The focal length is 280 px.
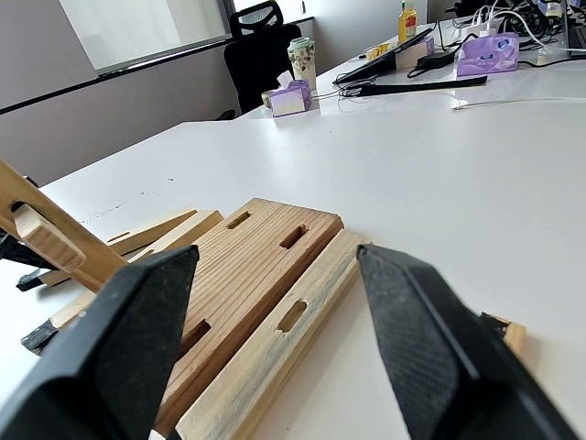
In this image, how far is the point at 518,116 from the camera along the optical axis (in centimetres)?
41.1

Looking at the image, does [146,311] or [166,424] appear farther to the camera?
[166,424]

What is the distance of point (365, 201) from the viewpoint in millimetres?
335

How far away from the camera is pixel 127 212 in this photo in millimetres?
482

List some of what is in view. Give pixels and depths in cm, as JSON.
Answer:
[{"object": "pale lidded cup", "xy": [300, 55], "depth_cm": 83.9}, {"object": "black swivel chair", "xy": [249, 65], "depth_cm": 152.7}]

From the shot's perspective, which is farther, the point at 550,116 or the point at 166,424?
the point at 550,116

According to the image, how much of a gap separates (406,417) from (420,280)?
0.118ft

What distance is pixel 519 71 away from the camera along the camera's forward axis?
0.58 m

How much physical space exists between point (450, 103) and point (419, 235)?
407 mm

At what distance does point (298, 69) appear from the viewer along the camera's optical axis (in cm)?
86.3

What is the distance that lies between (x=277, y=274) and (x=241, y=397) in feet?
0.30

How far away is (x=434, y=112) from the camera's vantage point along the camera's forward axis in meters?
0.51

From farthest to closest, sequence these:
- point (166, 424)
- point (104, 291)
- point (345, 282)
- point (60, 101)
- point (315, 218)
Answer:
point (60, 101) → point (315, 218) → point (345, 282) → point (166, 424) → point (104, 291)

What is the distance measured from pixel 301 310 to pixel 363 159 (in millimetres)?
302

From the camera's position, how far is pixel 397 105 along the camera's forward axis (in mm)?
591

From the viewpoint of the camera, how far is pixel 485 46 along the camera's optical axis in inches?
24.00

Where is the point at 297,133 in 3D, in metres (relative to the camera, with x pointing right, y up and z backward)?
(0.021, 0.227, -0.617)

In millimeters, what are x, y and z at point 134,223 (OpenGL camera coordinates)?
(-241, 20, -439)
